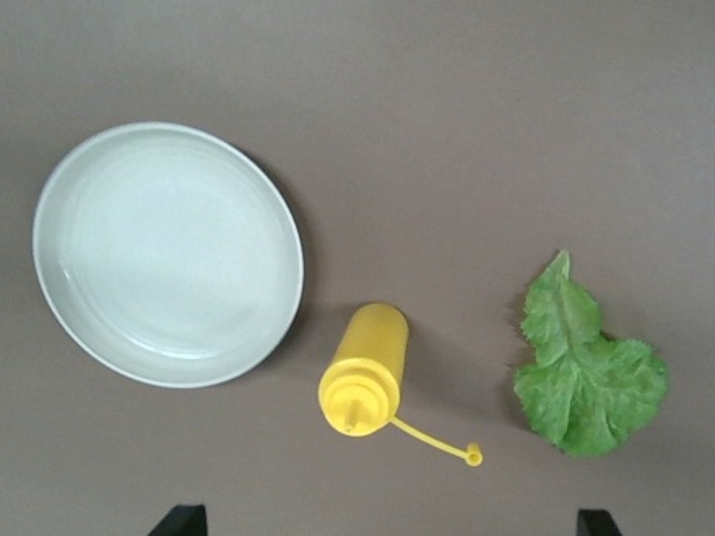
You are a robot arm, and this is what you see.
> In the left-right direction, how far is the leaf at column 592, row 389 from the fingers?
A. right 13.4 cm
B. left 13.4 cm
A
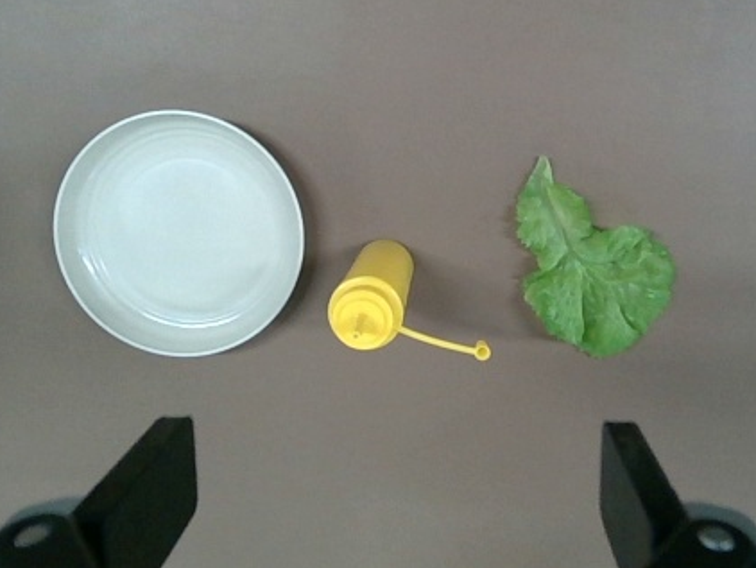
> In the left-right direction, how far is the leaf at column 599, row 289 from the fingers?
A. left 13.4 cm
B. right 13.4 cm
B
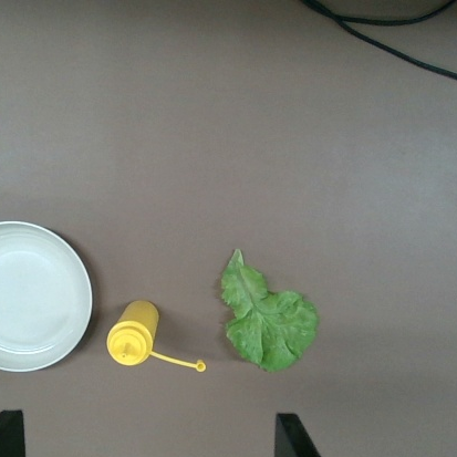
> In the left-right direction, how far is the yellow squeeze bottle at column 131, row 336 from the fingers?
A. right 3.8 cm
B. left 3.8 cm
B
